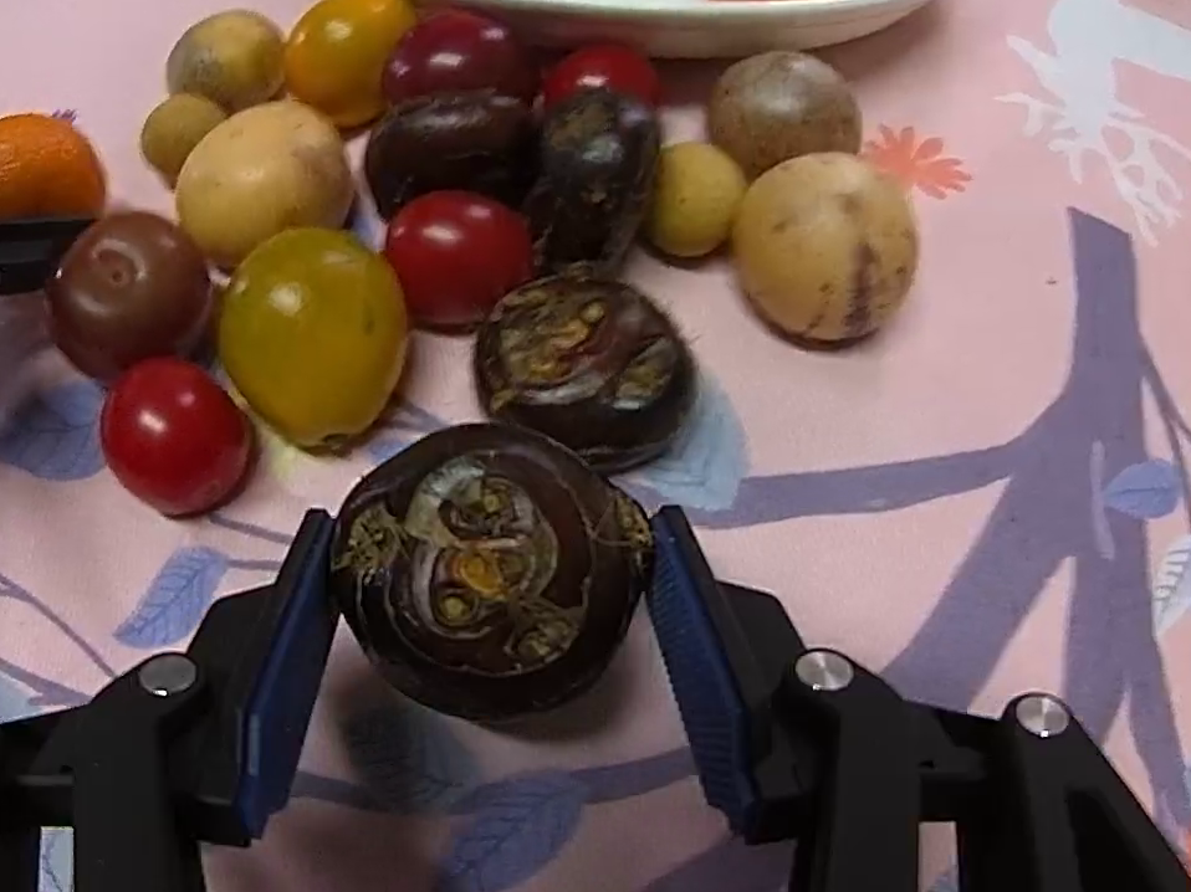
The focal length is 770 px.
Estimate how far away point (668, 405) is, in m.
0.134
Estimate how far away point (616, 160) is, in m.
0.148
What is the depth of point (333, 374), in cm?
13.8
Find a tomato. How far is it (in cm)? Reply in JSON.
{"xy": [174, 434], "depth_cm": 13.5}
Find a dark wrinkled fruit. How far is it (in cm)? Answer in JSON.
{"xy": [485, 568], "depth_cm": 9.9}
